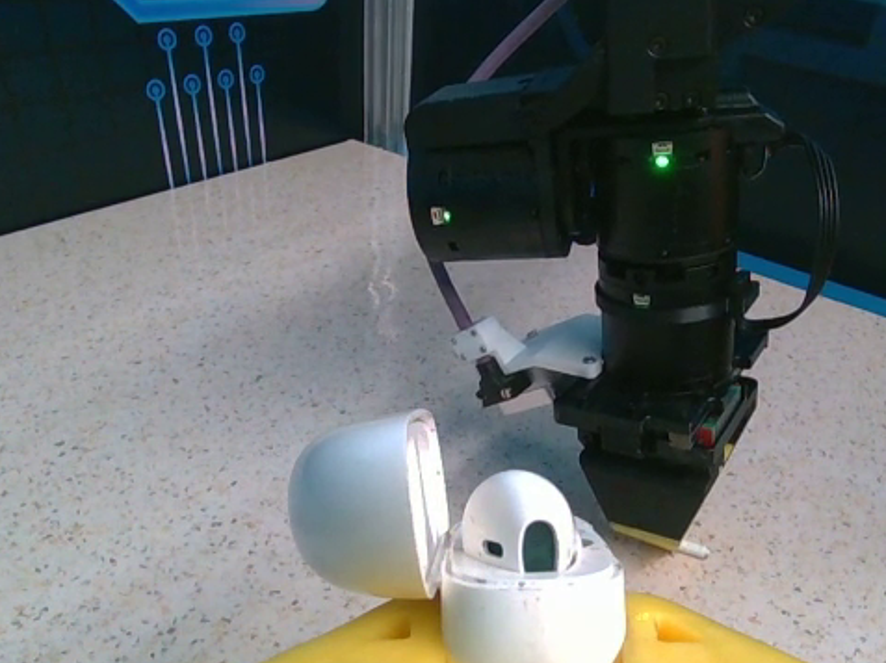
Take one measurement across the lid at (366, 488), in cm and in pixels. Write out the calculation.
Real size: about 1.9 cm
Edge pixels: (359, 425), (378, 594)
Size in pixels = sqrt((378 - 359)^2 + (594 - 425)^2) = 170 px
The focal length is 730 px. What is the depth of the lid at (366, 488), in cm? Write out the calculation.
Depth = focal length * real size / size in pixels = 730 * 1.9 / 170 = 8.2 cm
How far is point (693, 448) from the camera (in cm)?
28.8
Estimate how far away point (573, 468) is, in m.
0.40
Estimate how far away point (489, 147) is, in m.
0.28
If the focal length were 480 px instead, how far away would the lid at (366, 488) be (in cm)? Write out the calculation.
Depth = focal length * real size / size in pixels = 480 * 1.9 / 170 = 5.4 cm
